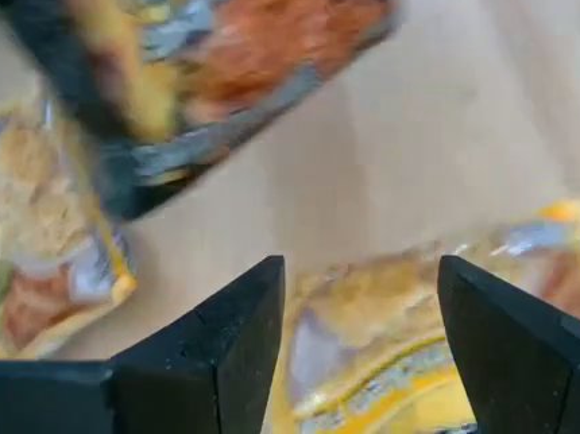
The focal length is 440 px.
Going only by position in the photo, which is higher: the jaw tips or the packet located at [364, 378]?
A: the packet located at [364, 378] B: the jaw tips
B
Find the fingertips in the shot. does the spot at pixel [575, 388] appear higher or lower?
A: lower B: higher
A
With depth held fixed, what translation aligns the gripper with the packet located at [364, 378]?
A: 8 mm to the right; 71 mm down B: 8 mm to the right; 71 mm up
A
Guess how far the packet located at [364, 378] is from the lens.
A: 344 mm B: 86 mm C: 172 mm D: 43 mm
C
